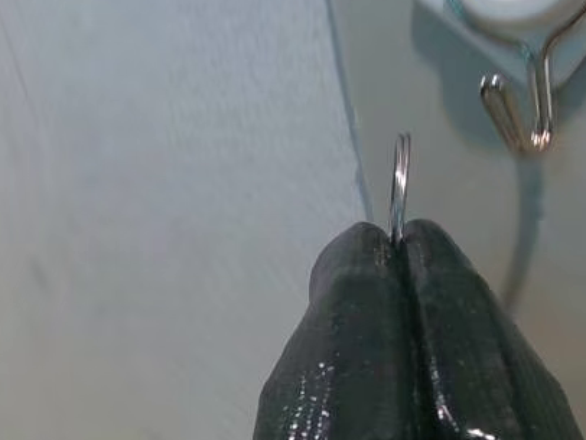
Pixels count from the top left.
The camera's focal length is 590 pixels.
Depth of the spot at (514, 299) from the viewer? 11.0 centimetres
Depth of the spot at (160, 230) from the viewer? 20.9 centimetres
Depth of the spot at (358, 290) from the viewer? 7.1 centimetres
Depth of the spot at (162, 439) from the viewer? 23.4 centimetres
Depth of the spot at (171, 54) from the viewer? 18.8 centimetres
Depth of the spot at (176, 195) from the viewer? 19.8 centimetres
